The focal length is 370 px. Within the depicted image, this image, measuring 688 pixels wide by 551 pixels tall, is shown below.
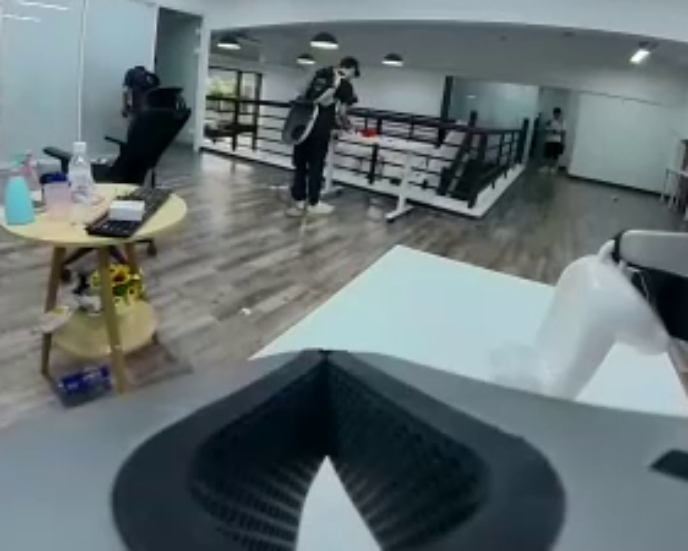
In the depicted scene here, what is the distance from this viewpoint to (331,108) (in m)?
3.069

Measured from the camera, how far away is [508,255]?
10.163ft

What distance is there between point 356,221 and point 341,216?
0.165m

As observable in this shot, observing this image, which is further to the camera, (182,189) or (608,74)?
(608,74)

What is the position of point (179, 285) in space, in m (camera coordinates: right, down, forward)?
(-0.950, 0.087, 2.091)

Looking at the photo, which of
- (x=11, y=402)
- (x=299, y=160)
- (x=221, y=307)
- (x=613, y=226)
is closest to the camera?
(x=11, y=402)

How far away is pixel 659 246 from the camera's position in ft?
0.769

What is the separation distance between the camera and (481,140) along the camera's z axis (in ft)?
12.423

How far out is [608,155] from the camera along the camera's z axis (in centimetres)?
538.7

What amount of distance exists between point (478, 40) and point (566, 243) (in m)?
3.099

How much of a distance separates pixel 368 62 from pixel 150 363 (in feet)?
16.865

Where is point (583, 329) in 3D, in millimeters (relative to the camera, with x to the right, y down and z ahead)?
(183, 49, 269)

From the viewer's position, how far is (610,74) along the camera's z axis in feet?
15.214

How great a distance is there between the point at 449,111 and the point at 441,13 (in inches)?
66.80

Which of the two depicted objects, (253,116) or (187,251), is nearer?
(187,251)

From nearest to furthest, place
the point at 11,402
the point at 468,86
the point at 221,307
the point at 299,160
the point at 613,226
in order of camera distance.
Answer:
1. the point at 11,402
2. the point at 221,307
3. the point at 299,160
4. the point at 613,226
5. the point at 468,86

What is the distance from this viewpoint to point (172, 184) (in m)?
3.777

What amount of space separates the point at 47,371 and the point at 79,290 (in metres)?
0.391

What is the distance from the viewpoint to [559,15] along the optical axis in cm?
274.8

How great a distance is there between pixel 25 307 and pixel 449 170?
13.916 ft

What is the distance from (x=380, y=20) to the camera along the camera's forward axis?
141.77 inches

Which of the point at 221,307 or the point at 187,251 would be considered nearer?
the point at 221,307

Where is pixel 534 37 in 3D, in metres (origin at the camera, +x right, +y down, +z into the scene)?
(2.743, -3.119, 4.106)
